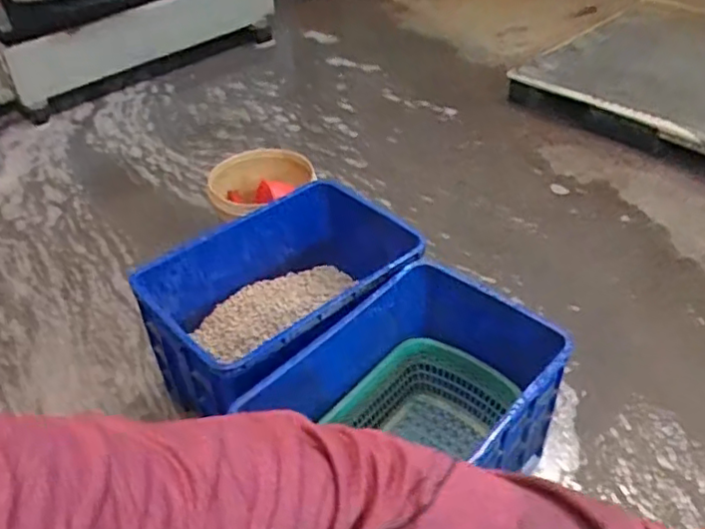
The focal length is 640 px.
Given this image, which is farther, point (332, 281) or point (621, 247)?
point (621, 247)

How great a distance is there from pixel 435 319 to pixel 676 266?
1.003m

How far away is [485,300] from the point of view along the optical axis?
1393mm

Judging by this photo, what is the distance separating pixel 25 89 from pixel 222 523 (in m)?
2.802

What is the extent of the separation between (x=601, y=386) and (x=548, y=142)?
1.226 m

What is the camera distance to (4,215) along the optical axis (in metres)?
2.212

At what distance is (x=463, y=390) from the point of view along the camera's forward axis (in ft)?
5.185

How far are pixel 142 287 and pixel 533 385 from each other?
888 mm

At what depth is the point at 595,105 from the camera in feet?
8.678

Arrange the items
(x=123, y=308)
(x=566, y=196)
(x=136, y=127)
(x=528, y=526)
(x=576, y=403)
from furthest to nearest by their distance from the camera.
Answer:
(x=136, y=127) → (x=566, y=196) → (x=123, y=308) → (x=576, y=403) → (x=528, y=526)

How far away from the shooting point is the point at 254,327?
164.5 cm

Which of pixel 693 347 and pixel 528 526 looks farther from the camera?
pixel 693 347

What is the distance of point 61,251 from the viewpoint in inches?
80.39

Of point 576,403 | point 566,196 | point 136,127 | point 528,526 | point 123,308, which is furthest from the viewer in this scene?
point 136,127

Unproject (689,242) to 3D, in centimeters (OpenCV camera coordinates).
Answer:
(114.6, -7.6, 216.0)

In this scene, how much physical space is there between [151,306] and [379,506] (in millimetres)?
1273

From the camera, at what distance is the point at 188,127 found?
2702mm

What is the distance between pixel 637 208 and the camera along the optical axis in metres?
2.246

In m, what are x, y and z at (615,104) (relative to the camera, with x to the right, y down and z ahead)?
(1.087, -0.661, 2.625)

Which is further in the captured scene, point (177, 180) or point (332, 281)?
point (177, 180)

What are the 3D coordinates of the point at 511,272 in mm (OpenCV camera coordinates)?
(497, 27, 1998)

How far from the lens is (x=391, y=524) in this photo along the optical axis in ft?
1.005

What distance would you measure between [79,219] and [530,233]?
1610mm
